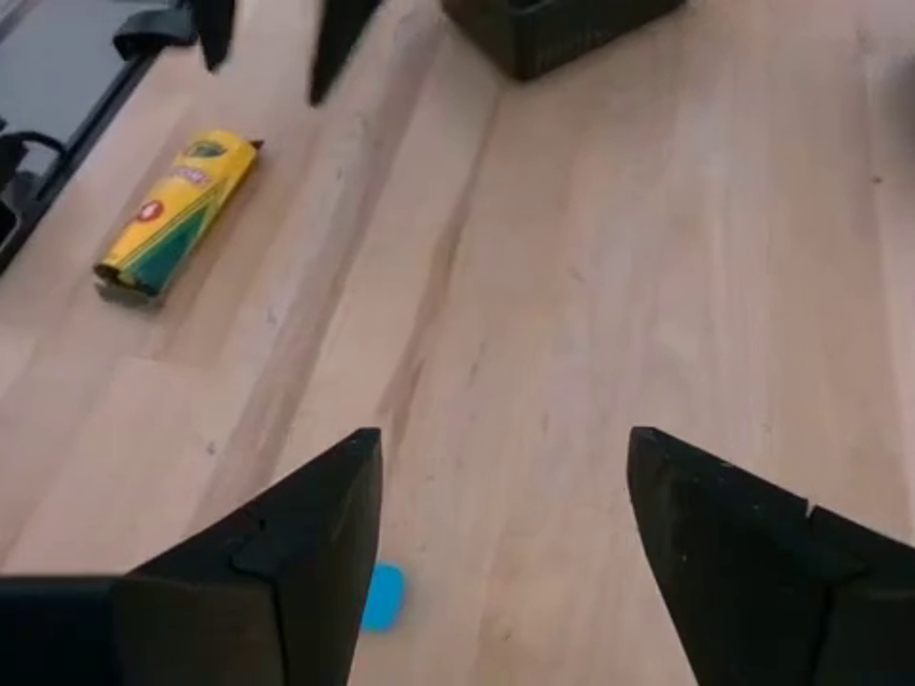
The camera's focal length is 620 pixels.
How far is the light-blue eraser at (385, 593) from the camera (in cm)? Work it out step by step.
Physical size ≈ 2.2 cm
Opposite edges: (378, 631), (392, 564)
Apparent size = √((392 − 378)² + (631 − 564)²) = 68 px
Distance from the camera = focal length × physical size ÷ apparent size = 620 × 2.2 ÷ 68 = 20.1 cm
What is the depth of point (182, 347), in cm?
28.5
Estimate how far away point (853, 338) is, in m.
0.254
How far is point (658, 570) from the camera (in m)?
0.095
